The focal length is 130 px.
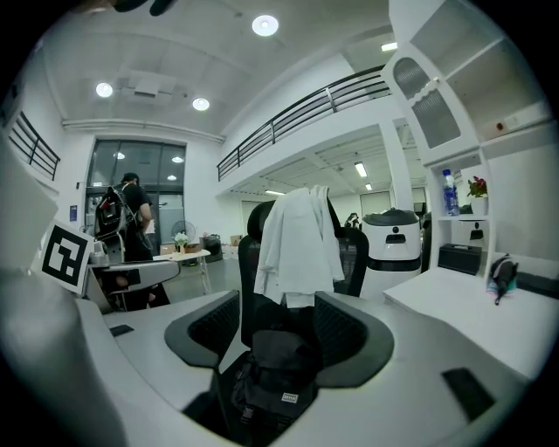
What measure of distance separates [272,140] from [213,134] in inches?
111.26

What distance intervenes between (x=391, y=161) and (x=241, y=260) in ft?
7.010

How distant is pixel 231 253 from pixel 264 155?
323.4cm

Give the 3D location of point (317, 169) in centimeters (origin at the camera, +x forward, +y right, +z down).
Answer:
(335.1, 112.8, -158.6)

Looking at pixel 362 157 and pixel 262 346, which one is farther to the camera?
pixel 362 157

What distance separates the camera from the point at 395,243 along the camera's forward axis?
846 mm

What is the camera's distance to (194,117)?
318.2 centimetres

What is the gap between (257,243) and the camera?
55.4 centimetres

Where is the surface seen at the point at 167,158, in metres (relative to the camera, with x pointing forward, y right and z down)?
(3.393, -3.663, -2.338)

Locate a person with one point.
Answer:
(126, 218)

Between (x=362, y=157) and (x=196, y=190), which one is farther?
(x=196, y=190)

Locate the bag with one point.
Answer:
(266, 374)

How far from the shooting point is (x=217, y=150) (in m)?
4.453

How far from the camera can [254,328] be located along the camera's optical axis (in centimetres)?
44.9

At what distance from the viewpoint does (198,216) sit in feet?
13.350

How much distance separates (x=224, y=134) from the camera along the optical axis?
4244 mm

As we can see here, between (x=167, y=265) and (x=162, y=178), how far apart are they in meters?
5.036

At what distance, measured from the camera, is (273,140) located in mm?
2756

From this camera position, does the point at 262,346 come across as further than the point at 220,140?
No
